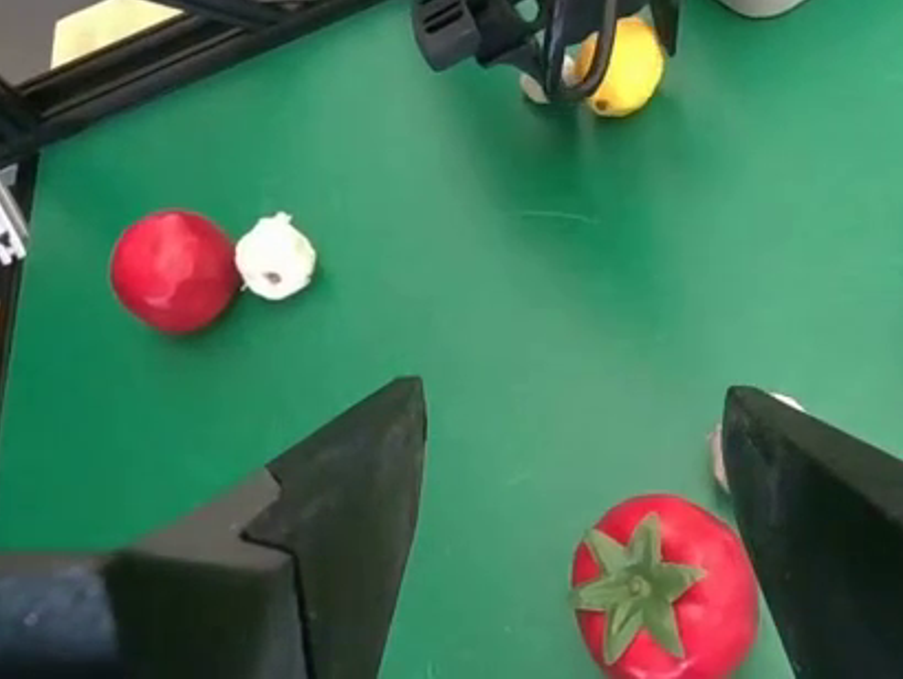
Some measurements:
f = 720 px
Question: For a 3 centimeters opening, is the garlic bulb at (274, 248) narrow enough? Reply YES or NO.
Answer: NO

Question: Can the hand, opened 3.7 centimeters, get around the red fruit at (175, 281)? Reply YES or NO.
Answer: NO

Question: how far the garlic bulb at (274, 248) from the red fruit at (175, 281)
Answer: That's roughly 5.5 centimeters.

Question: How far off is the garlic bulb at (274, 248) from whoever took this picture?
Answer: About 40.1 centimeters from the camera.

